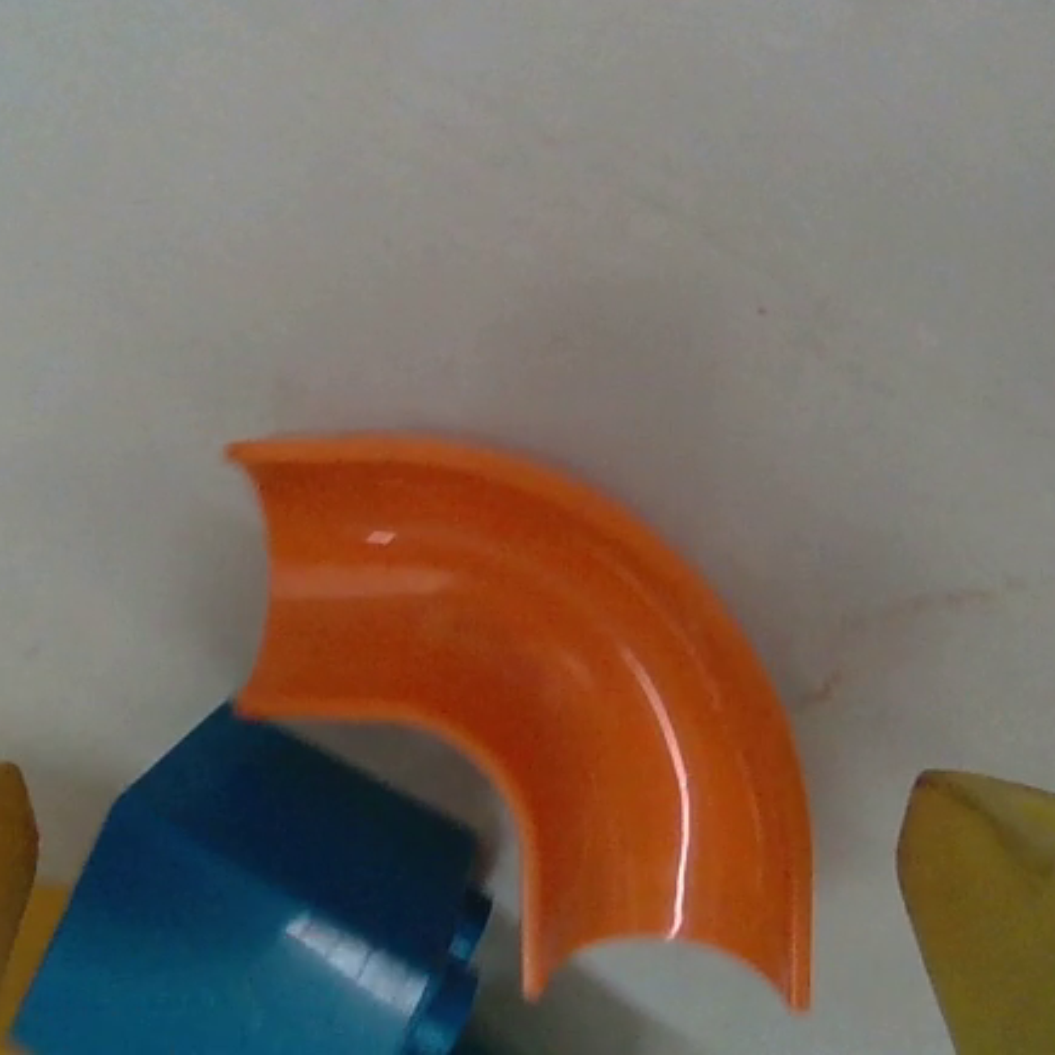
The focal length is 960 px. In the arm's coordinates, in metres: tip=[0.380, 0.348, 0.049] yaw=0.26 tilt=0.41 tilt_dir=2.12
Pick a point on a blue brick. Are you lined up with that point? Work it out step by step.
Blue brick: at (255, 896)
Where the gripper would land: (482, 770)
Gap right in the image ~ -0.021 m
Gap up in the image ~ -0.010 m
Image right, in the arm's axes = (cos(yaw), sin(yaw)) = (cos(0.26), sin(0.26)) = (0.966, 0.257)
Image up, in the arm's axes = (-sin(yaw), cos(yaw)) = (-0.257, 0.966)
Move = gap right * image right + gap up * image up = -0.021 * (0.966, 0.257) + (-0.010) * (-0.257, 0.966) = (-0.018, -0.015) m
New position = tip + move = (0.380, 0.348) + (-0.018, -0.015) = (0.362, 0.333) m
Length of the move = sqrt((-0.018)**2 + (-0.015)**2) = 0.023 m
Lined up (within 0.02 m)? 0.023 >= 0.02, so no
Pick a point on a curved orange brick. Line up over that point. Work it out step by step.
Curved orange brick: at (534, 668)
Where the gripper would land: (482, 770)
Gap right in the image ~ 0.006 m
Gap up in the image ~ 0.011 m
Image right, in the arm's axes = (cos(yaw), sin(yaw)) = (cos(0.26), sin(0.26)) = (0.966, 0.257)
Image up, in the arm's axes = (-sin(yaw), cos(yaw)) = (-0.257, 0.966)
Move = gap right * image right + gap up * image up = 0.006 * (0.966, 0.257) + 0.011 * (-0.257, 0.966) = (0.003, 0.012) m
New position = tip + move = (0.380, 0.348) + (0.003, 0.012) = (0.383, 0.360) m
Length of the move = sqrt(0.003**2 + 0.012**2) = 0.012 m
Lined up already (within 0.02 m)? 0.012 < 0.02, so yes
